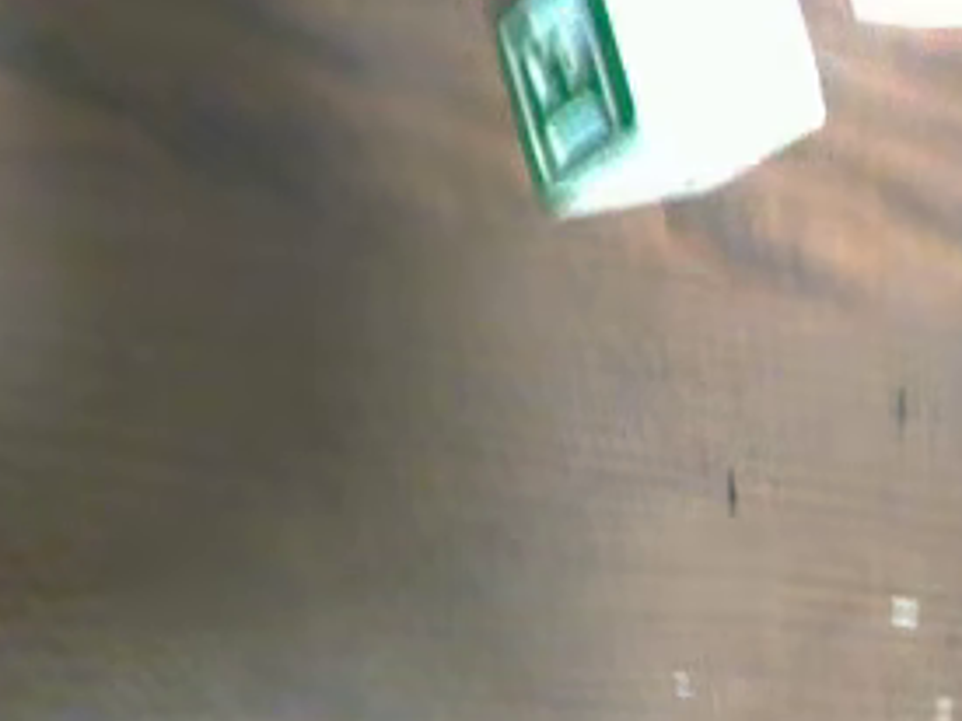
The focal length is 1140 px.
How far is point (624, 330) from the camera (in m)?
0.179
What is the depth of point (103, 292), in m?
0.156
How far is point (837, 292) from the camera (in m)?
0.192
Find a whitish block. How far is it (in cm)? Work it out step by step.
Location: (659, 68)
Endpoints: (507, 84), (800, 14)
Size in the image = sqrt((800 - 507)**2 + (84 - 14)**2) = 301 px
Actual size ~ 4.2 cm
Distance from the camera = focal length * actual size / size in the image = 1140 * 4.2 / 301 = 15.9 cm
